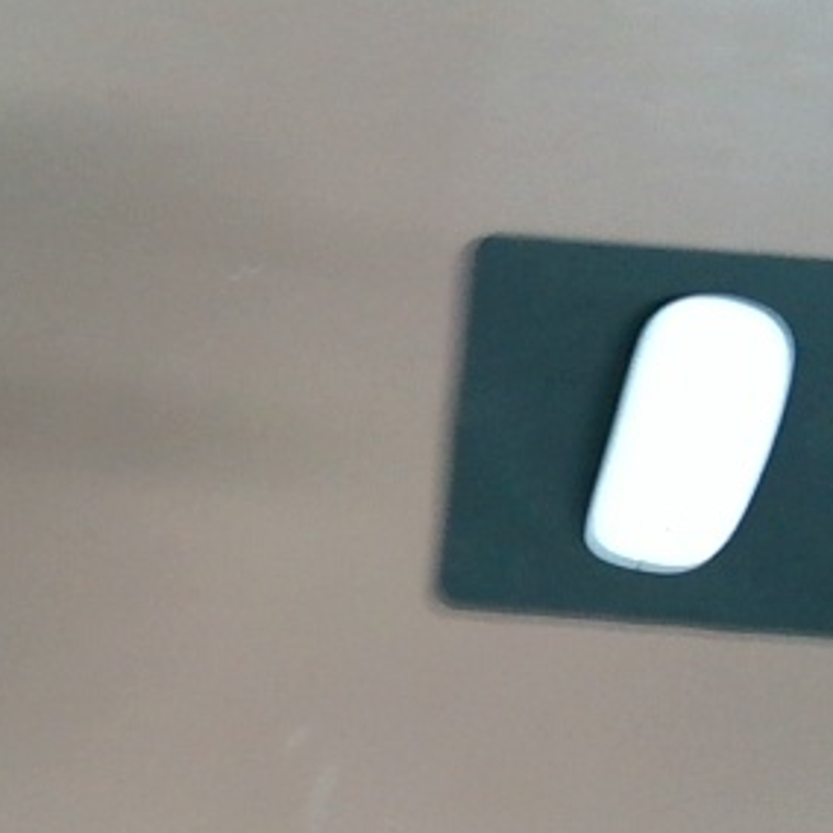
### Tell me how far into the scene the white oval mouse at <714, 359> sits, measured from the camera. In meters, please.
The camera is 0.436 m from the white oval mouse at <714, 359>.

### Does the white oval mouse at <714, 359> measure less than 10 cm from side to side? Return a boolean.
true

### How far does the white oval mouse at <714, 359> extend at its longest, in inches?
Around 4.5 in long.

